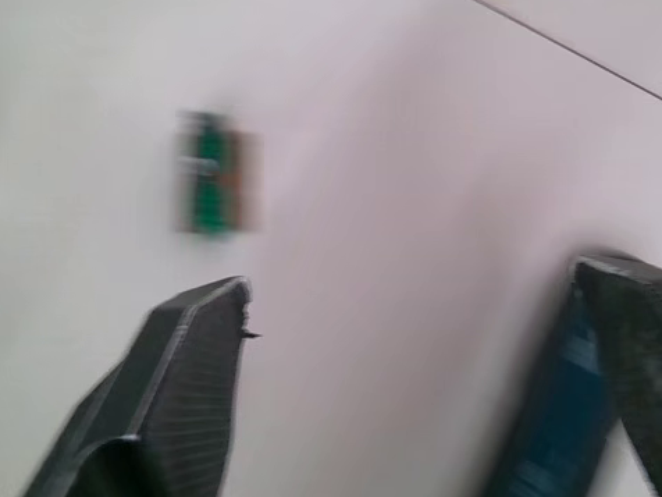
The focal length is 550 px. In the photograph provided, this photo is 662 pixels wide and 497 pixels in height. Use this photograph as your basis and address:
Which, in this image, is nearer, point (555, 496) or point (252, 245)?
point (555, 496)

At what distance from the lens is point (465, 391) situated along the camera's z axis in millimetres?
180

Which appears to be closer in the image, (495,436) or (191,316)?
(191,316)

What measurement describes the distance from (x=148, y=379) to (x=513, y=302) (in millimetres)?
143

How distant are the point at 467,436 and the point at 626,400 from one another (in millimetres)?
107

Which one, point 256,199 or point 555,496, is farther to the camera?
point 256,199

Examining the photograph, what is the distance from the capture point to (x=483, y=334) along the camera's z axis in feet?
0.60

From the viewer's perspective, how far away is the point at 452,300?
0.19 meters

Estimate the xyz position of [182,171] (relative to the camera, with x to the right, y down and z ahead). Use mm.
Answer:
(-53, -28, 203)

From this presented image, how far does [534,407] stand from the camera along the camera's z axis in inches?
6.86

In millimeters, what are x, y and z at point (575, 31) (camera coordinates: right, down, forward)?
(93, -83, 199)

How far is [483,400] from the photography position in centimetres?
17.8

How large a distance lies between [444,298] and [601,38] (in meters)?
0.12

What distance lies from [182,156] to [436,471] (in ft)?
0.47

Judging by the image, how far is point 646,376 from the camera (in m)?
0.07

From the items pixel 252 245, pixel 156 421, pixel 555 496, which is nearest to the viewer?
pixel 156 421

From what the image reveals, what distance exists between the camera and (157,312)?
0.269 feet

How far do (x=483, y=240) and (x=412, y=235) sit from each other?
0.082 ft

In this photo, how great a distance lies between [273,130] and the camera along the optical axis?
20.3 centimetres

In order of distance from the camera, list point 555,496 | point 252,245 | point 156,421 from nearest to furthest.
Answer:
point 156,421 < point 555,496 < point 252,245

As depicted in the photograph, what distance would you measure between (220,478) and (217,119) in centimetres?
15.0

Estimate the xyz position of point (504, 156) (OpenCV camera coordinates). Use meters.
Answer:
(0.063, -0.033, 0.193)

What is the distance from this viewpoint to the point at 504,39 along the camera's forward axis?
0.663 ft
